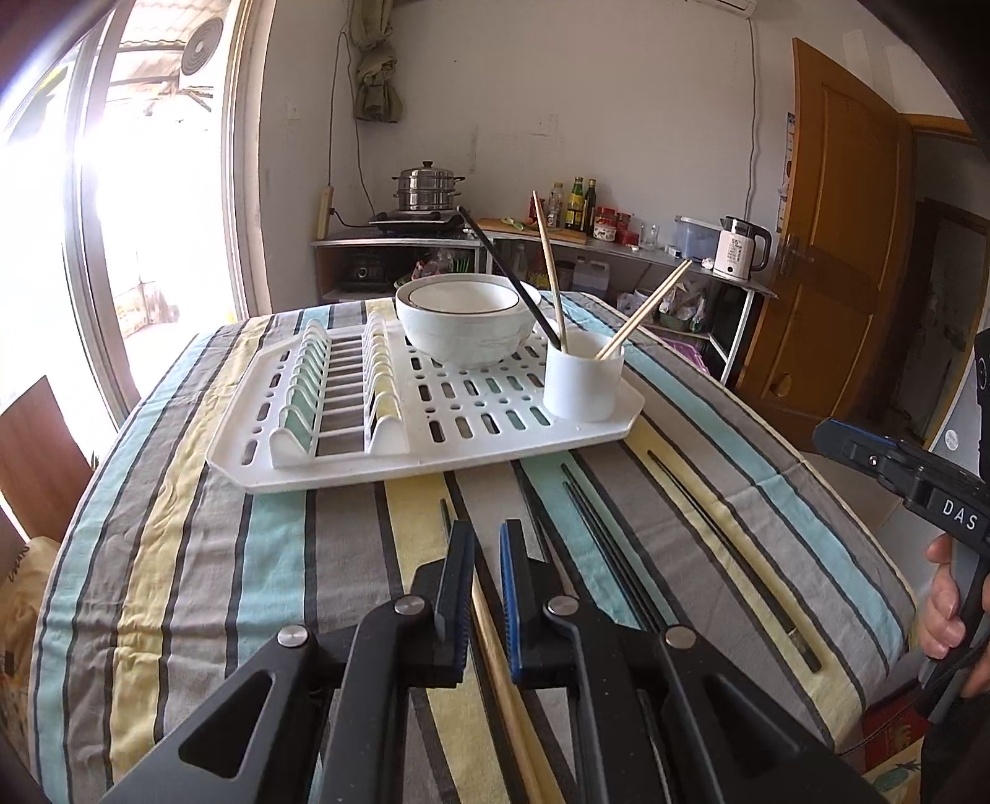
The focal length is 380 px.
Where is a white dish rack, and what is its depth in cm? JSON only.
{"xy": [345, 406], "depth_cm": 33.3}
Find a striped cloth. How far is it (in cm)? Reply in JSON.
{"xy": [177, 573], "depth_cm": 17.6}
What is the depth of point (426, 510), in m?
0.248
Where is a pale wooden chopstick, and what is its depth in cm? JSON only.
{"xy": [661, 291], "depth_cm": 30.0}
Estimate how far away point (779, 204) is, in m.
1.165
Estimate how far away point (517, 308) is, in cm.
35.7
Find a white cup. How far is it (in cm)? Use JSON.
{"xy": [579, 383], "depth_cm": 30.4}
